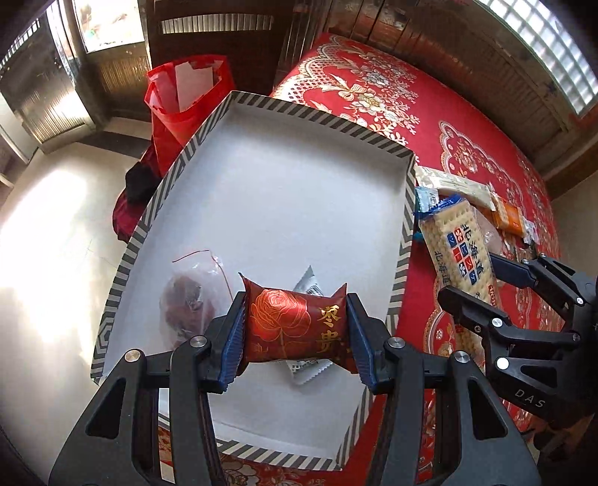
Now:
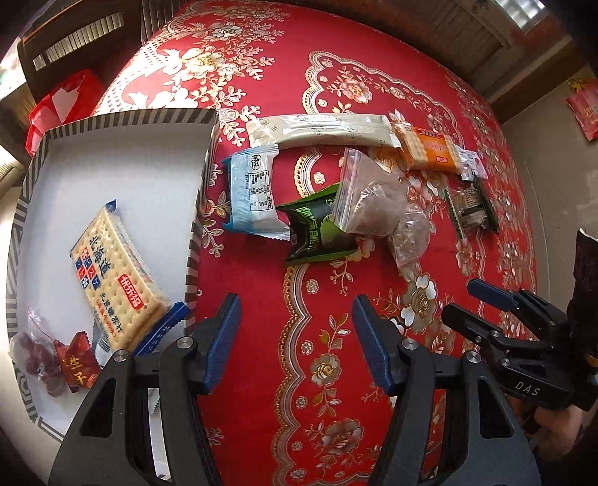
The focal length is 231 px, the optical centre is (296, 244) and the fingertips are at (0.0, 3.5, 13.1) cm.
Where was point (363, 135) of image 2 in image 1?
[479, 198]
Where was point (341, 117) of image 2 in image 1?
[465, 181]
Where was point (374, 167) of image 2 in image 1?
[486, 221]
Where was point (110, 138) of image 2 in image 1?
[300, 130]
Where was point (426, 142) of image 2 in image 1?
[507, 210]
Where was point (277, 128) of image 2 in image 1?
[435, 177]
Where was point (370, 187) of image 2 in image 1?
[489, 233]
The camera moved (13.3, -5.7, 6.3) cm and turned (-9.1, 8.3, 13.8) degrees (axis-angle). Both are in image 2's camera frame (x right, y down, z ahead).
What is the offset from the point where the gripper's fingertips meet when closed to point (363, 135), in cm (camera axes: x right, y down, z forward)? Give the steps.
Match in image 1: (479, 198)
Lens distortion: too large to triangulate
Estimated depth ~ 20.8 cm
Right of the camera ~ 6.8 cm
Down from the camera ~ -10.9 cm
From the fingertips = (right, down, depth) - fingertips = (6.8, -10.9, 20.8) - (0.0, 3.5, 13.1) = (6.8, -14.4, 7.7) cm
Would closing now pinch that exact spot? no
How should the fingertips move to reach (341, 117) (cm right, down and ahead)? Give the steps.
Match in image 1: (465, 181)
Lens distortion: too large to triangulate
Estimated depth ~ 20.9 cm
Right of the camera ~ 4.6 cm
Down from the camera ~ -13.0 cm
From the fingertips = (right, down, depth) - fingertips = (4.6, -13.0, 20.9) - (0.0, 3.5, 13.1) = (4.6, -16.5, 7.8) cm
Would closing now pinch that exact spot? no
